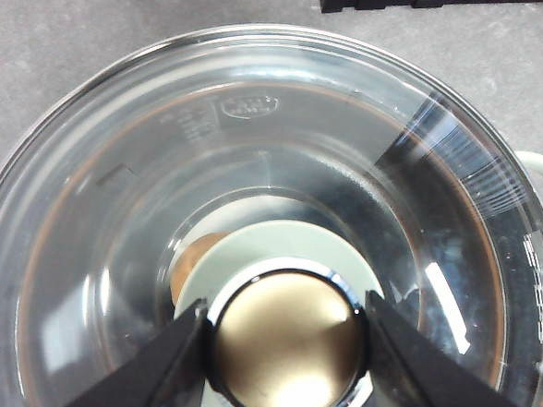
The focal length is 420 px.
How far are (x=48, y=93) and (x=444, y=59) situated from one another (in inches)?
11.93

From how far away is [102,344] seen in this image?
0.211 metres

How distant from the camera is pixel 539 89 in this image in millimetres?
328

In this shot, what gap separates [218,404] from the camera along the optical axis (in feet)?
0.419

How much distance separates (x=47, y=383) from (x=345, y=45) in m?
0.189

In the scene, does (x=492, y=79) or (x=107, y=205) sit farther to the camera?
(x=492, y=79)

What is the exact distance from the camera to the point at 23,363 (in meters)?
0.174

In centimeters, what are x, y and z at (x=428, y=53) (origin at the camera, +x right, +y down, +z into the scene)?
(12.4, -12.0, 33.0)

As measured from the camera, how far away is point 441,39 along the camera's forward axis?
33.1 centimetres

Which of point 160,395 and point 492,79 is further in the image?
point 492,79

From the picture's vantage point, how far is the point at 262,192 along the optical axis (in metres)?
0.263

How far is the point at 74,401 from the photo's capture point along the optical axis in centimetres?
7.7

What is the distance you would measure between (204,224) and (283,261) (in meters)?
0.148

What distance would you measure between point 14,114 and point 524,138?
0.386 meters

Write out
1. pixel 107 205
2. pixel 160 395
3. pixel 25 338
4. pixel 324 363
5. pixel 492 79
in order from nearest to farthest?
pixel 160 395
pixel 324 363
pixel 25 338
pixel 107 205
pixel 492 79

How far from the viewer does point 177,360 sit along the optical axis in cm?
9.2

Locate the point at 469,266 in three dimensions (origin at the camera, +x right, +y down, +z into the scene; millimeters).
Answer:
(99, 31, 205)

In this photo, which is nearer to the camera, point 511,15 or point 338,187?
point 338,187

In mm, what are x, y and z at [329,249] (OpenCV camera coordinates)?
(18, 15, 131)

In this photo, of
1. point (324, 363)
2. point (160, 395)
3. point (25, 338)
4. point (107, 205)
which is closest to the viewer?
point (160, 395)

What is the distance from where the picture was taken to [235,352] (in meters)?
0.107

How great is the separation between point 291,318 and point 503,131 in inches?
11.49
